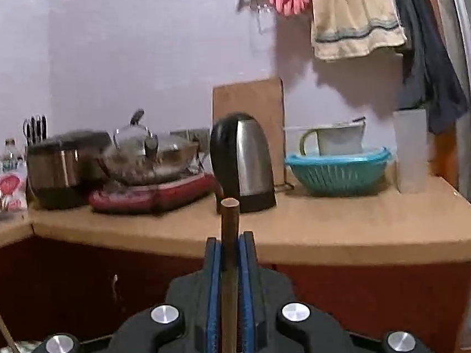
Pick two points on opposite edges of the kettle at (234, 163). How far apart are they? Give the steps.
Real size ~ 14.0 cm
Edge pixels: (212, 168), (270, 157)
Size in pixels = sqrt((270 - 212)**2 + (168 - 157)**2) = 59 px
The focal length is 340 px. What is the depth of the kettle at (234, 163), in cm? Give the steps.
Distance = focal length * real size / size in pixels = 340 * 14.0 / 59 = 80.7 cm
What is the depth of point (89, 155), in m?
1.047
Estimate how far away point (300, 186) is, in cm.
102.4
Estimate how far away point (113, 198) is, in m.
0.877
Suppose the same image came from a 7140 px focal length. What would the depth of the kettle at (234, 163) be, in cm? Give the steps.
Distance = focal length * real size / size in pixels = 7140 * 14.0 / 59 = 1694.2 cm
